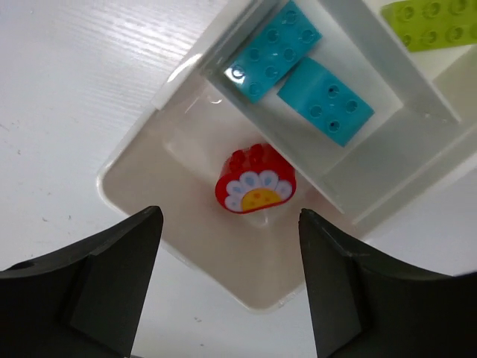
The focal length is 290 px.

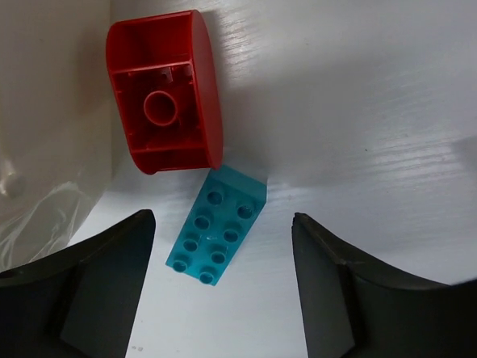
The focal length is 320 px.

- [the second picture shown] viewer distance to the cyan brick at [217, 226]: 162 millimeters
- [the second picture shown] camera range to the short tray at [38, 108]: 105 millimeters
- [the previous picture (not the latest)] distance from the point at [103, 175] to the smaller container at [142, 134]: 31 millimeters
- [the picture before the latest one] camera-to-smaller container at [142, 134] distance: 160 millimeters
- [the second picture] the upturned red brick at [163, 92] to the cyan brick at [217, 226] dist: 74 millimeters
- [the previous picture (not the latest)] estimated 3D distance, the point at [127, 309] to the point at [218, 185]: 130 millimeters
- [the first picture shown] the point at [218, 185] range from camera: 227 millimeters
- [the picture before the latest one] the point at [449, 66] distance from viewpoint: 218 millimeters
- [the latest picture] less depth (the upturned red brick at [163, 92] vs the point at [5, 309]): The point at [5, 309]
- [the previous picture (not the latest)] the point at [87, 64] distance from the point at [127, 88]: 35 millimeters
